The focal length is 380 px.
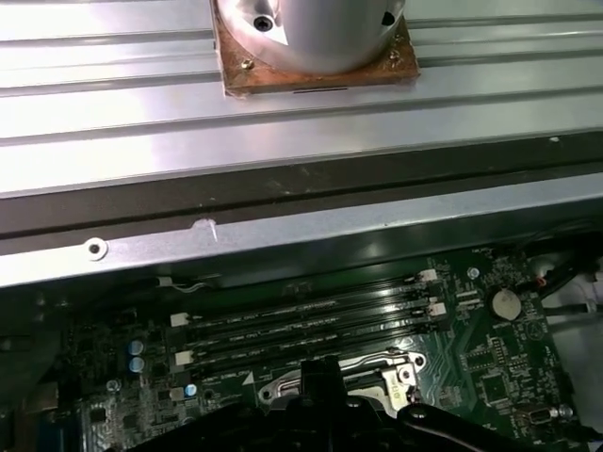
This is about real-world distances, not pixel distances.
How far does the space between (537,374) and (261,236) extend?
0.24m

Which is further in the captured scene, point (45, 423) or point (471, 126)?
point (471, 126)

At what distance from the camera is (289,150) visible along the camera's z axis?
0.28m

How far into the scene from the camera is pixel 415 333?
23.1 centimetres

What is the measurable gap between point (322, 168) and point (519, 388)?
22.8 cm

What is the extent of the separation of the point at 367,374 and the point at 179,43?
27.6 centimetres

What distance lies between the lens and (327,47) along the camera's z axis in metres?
0.27

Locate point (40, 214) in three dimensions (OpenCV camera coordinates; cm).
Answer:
(-5.4, -0.3, 7.8)

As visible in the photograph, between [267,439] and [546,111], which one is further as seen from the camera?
[546,111]

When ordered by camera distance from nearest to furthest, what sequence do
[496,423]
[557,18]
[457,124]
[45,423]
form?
[45,423], [496,423], [457,124], [557,18]

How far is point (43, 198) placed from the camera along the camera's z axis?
0.258 feet

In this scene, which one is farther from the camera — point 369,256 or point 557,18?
point 557,18

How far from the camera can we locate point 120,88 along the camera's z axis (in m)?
0.27

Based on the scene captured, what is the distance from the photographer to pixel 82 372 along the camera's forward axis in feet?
0.67

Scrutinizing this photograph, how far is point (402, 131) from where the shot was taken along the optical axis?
295mm

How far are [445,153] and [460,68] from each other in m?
0.28

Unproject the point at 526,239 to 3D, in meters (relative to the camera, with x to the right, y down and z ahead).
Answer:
(0.155, 0.007, 0.253)

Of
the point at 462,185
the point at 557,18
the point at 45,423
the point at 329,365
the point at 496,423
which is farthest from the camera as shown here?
the point at 557,18

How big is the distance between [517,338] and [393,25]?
0.790ft

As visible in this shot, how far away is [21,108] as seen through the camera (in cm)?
25.7

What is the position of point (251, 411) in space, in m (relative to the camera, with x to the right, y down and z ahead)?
(-0.014, 0.052, 0.105)

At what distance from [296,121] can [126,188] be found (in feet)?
0.72

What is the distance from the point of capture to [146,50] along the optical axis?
0.28m
